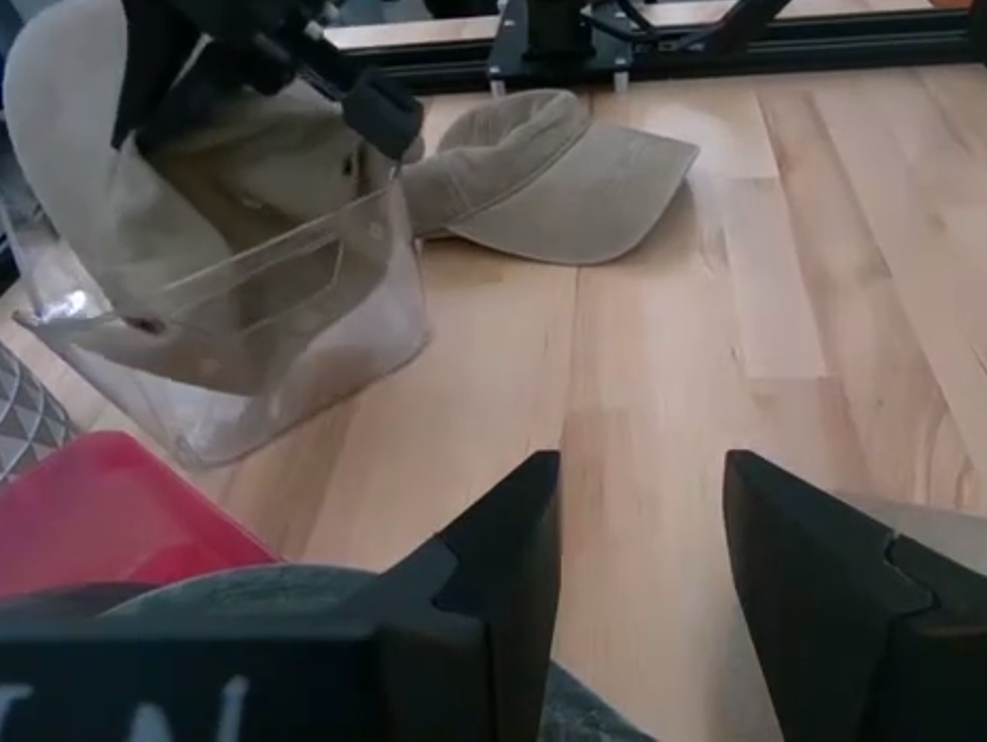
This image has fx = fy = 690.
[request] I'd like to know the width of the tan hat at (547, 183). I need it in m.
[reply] roughly 0.151 metres
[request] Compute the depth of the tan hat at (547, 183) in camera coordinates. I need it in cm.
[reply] roughly 45.7 centimetres
